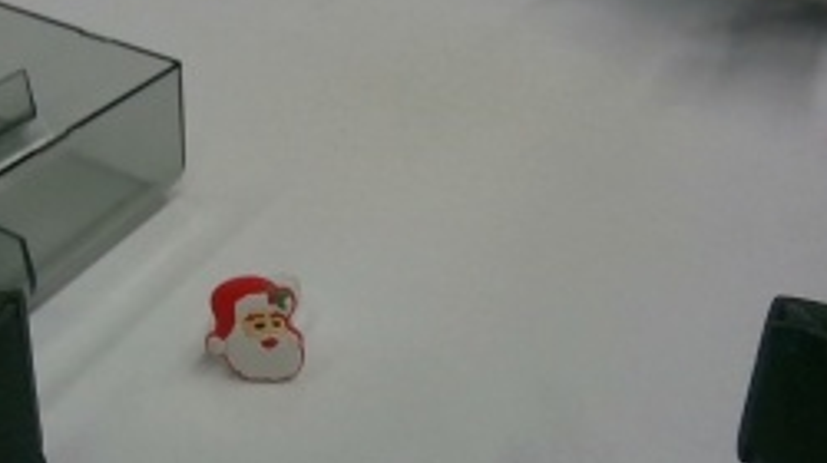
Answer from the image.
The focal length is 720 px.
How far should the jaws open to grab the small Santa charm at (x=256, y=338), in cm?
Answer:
Maybe 2.0 cm.
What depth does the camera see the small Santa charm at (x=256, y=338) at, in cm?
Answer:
About 16.6 cm.
